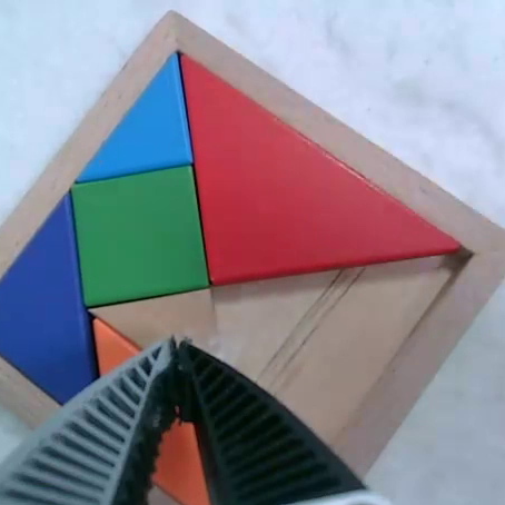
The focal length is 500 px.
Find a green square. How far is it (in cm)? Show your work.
Position in the image: (141, 234)
Opposite edges: (130, 175), (147, 297)
Apparent span = √((147 − 130)² + (297 − 175)²) = 123 px
True span ≈ 3.5 cm
Distance = focal length × true span ÷ apparent span = 500 × 3.5 ÷ 123 = 14.2 cm
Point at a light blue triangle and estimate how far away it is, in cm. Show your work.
Position in the image: (144, 128)
Opposite edges: (125, 116), (189, 164)
Apparent span = √((189 − 125)² + (164 − 116)²) = 80 px
True span ≈ 2.4 cm
Distance = focal length × true span ÷ apparent span = 500 × 2.4 ÷ 80 = 15.0 cm
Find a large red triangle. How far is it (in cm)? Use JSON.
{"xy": [295, 190], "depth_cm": 14.0}
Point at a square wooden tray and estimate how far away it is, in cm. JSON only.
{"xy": [473, 278], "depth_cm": 13.8}
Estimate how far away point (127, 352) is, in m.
0.138
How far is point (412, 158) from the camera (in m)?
0.147
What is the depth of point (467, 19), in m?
0.152
